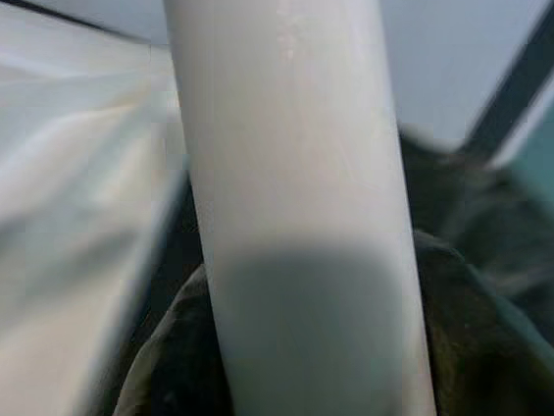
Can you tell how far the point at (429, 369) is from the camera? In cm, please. 6.2 cm
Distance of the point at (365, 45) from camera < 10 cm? yep
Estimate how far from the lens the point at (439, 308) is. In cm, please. 6.1 cm
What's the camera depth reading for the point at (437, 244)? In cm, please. 7.4 cm
